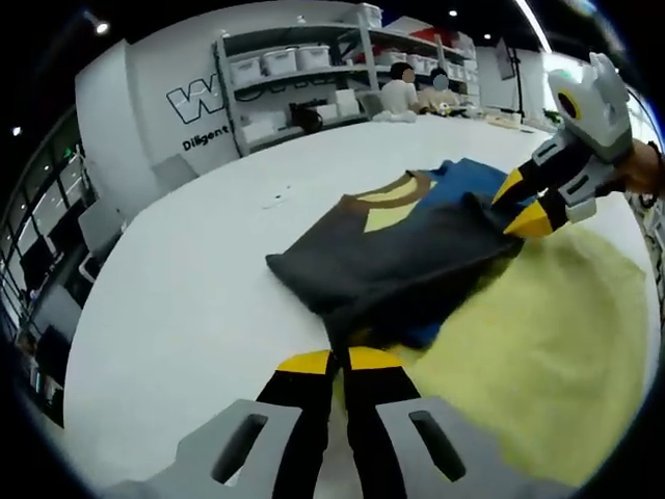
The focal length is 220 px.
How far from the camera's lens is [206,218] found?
1.111 ft

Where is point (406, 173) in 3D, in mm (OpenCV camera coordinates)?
(108, -119, 318)

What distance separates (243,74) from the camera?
4.354 feet

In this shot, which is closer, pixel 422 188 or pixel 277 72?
pixel 422 188

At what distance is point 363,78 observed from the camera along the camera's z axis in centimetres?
233.2

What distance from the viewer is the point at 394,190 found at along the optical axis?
0.280m

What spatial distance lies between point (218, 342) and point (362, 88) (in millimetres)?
3224

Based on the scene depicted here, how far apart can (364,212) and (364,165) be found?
0.620 ft

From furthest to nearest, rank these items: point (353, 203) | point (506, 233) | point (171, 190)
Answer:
point (171, 190) → point (353, 203) → point (506, 233)

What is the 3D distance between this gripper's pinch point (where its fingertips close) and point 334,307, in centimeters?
1.8

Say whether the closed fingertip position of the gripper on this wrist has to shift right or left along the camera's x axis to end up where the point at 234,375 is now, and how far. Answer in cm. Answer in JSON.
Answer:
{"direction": "left", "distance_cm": 6.7}

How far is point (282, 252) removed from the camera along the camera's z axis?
21.9 cm

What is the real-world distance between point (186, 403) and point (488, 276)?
247 millimetres

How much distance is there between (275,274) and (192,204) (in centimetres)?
41.3

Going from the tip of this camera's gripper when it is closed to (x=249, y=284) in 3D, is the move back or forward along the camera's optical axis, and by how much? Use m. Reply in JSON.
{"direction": "forward", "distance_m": 0.065}

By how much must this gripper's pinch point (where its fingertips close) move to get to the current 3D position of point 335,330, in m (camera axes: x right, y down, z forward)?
(0.001, -0.005, -0.006)

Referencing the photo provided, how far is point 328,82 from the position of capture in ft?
7.340

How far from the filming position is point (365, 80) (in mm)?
2365

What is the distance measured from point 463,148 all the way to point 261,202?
1.571ft

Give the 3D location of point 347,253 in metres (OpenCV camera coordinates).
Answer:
(0.008, 0.003, 0.176)

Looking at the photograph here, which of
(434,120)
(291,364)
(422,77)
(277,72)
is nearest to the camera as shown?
(291,364)

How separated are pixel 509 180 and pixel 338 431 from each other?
0.254m

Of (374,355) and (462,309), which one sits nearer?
(374,355)

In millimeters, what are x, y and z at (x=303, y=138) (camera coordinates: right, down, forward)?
(-138, -456, 821)

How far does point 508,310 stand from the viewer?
0.381ft

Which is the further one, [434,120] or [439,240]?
[434,120]

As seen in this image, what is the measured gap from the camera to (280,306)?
16.4cm
